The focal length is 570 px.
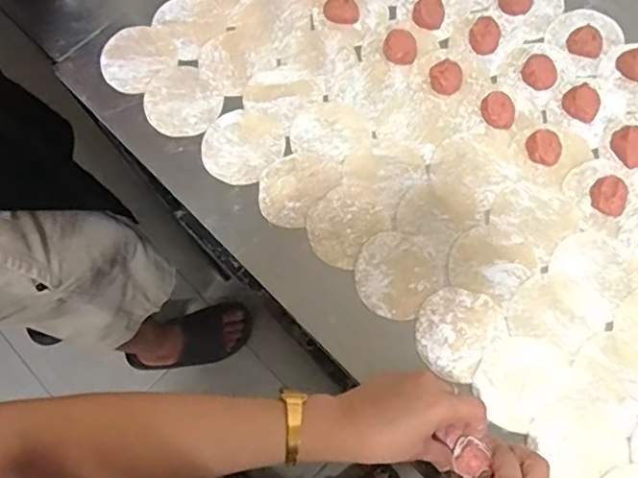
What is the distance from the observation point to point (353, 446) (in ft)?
1.368

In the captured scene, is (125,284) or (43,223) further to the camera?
(125,284)

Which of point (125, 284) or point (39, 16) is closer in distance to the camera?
point (39, 16)

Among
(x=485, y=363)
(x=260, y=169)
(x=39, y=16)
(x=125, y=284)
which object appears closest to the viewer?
(x=485, y=363)

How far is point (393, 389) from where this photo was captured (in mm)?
440

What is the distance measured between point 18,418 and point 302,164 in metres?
0.346

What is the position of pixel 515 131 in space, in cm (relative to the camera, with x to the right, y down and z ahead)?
(19.9, -10.8, 57.6)

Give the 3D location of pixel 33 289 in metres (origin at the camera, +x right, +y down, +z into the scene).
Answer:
(-0.351, 0.062, 0.700)

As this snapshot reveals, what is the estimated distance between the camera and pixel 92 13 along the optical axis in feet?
2.112

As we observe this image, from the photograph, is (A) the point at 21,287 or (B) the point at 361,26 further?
(A) the point at 21,287

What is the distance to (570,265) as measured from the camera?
20.79 inches

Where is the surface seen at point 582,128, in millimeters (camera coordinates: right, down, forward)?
(265, -111, 572)

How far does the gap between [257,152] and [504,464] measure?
1.184 feet

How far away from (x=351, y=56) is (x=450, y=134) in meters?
0.138

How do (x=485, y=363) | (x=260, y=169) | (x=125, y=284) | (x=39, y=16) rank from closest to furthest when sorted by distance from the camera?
1. (x=485, y=363)
2. (x=260, y=169)
3. (x=39, y=16)
4. (x=125, y=284)

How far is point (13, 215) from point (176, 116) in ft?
0.724

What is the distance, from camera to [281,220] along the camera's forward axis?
555 mm

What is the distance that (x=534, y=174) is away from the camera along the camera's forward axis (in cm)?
56.1

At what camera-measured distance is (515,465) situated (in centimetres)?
41.7

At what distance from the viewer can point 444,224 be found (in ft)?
1.800

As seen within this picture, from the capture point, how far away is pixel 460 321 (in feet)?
1.696

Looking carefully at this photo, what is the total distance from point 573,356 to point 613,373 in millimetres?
36

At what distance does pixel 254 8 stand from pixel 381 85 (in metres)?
0.174
